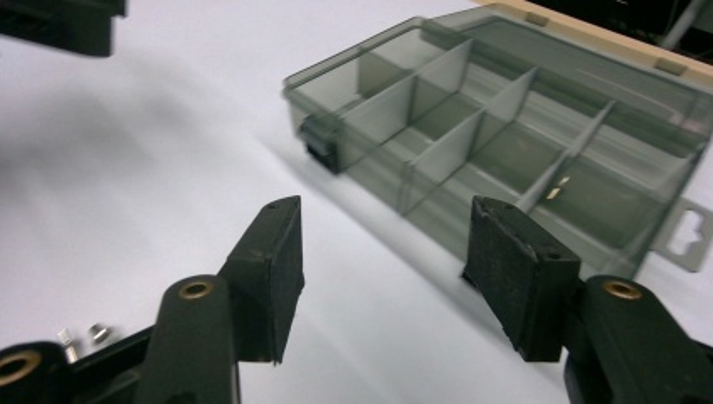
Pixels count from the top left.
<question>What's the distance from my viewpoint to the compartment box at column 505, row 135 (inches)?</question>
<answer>7.8 in</answer>
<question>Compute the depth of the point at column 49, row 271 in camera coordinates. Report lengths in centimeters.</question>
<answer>18.0 cm</answer>
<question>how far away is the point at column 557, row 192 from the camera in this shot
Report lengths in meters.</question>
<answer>0.195 m</answer>
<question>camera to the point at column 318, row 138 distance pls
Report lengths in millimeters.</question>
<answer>204 mm</answer>
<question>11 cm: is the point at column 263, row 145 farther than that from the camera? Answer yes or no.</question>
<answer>yes</answer>
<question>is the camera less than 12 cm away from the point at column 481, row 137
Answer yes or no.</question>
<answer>no</answer>
